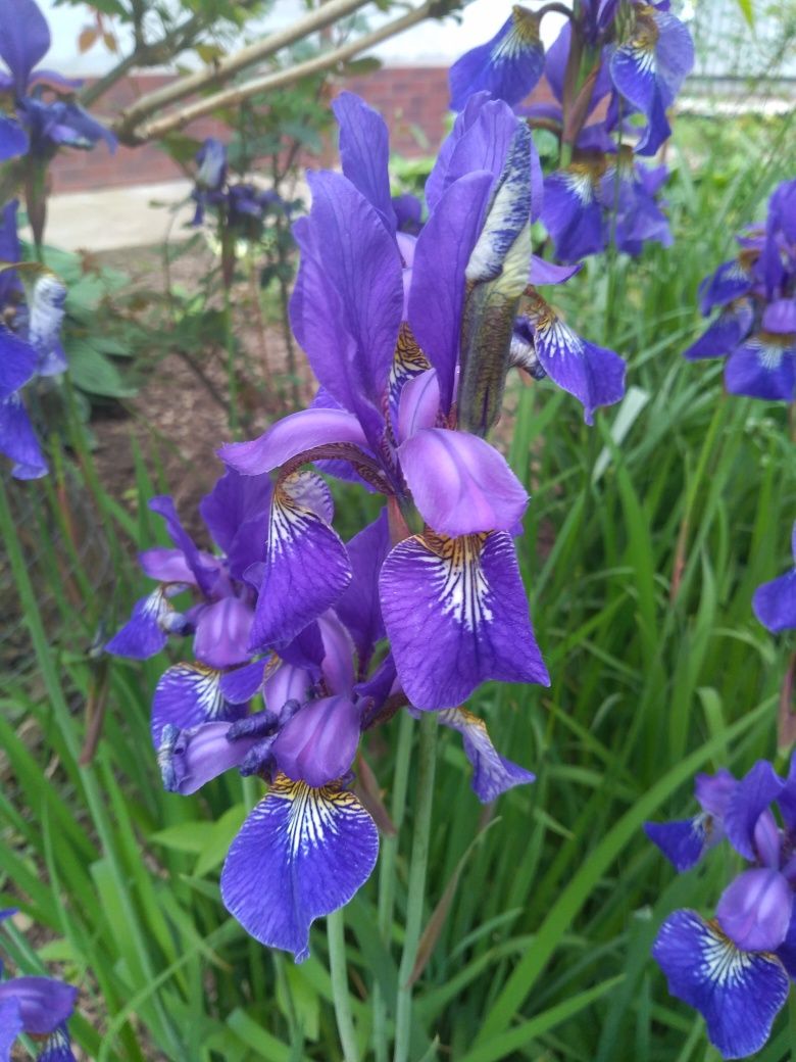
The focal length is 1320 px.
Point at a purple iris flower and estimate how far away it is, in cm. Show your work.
Position in the image: (404, 407)
Endpoints: (379, 118), (408, 696)
Apparent span = √((408 - 379)² + (696 - 118)²) = 579 px
Real span ≈ 11.6 cm
Depth = focal length × real span / apparent span = 1320 × 11.6 / 579 = 26.4 cm
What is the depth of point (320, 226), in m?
0.264
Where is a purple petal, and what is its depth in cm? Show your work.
Position in the image: (445, 274)
Endpoints: (443, 409), (461, 179)
Apparent span = √((461 - 443)² + (409 - 179)²) = 231 px
Real span ≈ 4.6 cm
Depth = focal length × real span / apparent span = 1320 × 4.6 / 231 = 26.3 cm
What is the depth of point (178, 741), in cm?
31.2
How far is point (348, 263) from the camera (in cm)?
27.0
